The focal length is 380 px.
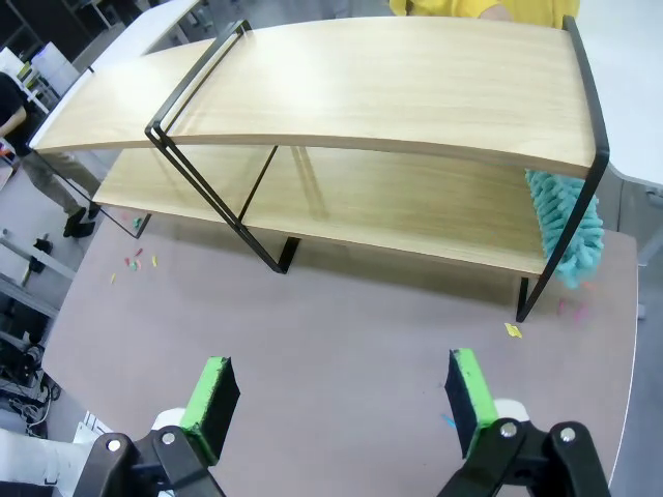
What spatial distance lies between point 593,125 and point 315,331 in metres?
0.477

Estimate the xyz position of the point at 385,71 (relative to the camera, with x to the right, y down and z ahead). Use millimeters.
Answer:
(49, -168, 313)

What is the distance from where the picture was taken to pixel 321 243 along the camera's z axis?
0.653 m

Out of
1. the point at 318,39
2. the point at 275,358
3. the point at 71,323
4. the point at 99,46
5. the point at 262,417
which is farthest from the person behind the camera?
the point at 99,46

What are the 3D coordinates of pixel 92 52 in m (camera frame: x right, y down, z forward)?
(-2.652, -2.254, 3.105)

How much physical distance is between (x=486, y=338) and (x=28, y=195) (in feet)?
12.635

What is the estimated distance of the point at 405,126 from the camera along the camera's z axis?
0.275 m

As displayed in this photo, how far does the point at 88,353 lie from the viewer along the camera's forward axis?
696 mm

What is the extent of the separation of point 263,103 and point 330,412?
422mm

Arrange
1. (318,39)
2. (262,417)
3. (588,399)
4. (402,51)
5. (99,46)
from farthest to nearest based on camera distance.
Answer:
(99,46) > (262,417) > (588,399) > (318,39) > (402,51)

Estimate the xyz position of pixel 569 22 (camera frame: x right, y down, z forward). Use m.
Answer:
(0.248, -0.245, 0.280)

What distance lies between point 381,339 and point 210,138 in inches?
14.57

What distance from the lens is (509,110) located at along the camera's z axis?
259 millimetres

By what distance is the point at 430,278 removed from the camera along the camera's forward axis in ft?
1.869

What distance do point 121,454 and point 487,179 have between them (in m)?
0.460

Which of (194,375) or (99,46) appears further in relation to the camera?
(99,46)

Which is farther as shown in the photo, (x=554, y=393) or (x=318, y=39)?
(x=554, y=393)

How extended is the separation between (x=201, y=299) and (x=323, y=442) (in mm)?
346

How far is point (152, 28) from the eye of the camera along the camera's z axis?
58.20 inches

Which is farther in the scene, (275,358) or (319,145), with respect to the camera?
(275,358)

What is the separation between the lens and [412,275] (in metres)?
0.580

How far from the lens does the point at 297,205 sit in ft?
1.628

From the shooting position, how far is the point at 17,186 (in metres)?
2.912
